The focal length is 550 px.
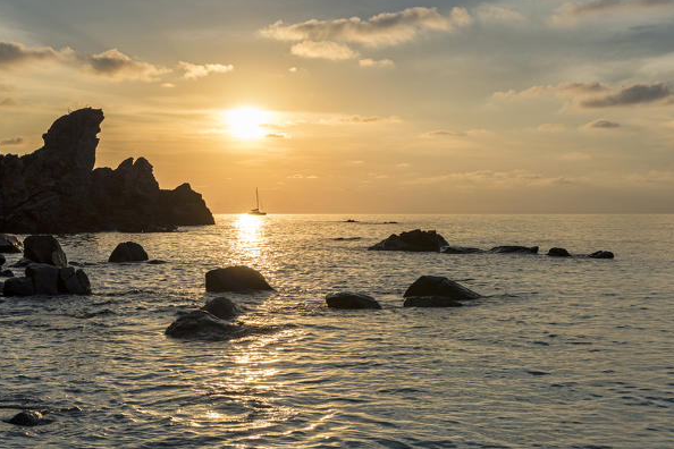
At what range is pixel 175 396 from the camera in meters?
11.8

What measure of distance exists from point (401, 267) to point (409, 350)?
3157 centimetres

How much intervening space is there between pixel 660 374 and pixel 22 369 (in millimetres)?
16239

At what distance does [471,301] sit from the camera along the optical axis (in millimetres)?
26895

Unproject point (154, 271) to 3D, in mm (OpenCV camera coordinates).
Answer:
(-14055, 3647, 42072)

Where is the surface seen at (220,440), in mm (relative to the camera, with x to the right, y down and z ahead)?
(-1989, 3700, 9331)

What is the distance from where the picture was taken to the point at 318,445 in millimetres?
9209

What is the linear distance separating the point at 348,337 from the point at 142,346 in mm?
6587

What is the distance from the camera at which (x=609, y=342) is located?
17.5 meters

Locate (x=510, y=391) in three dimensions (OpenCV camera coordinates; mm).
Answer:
(3890, 3765, 12273)

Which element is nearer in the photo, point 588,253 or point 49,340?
point 49,340

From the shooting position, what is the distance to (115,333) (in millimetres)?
18804

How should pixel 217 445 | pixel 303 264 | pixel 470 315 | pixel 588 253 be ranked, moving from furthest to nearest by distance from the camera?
pixel 588 253
pixel 303 264
pixel 470 315
pixel 217 445

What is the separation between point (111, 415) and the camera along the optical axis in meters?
10.6

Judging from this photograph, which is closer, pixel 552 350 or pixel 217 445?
pixel 217 445

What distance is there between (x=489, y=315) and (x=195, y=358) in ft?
41.7

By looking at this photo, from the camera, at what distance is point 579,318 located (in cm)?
2218

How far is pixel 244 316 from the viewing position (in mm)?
22265

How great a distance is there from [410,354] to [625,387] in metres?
5.54

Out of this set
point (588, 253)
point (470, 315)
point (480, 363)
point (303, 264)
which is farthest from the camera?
point (588, 253)

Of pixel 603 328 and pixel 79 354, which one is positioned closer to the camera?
pixel 79 354

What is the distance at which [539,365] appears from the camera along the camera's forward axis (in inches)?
576

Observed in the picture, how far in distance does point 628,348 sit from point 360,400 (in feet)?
32.3
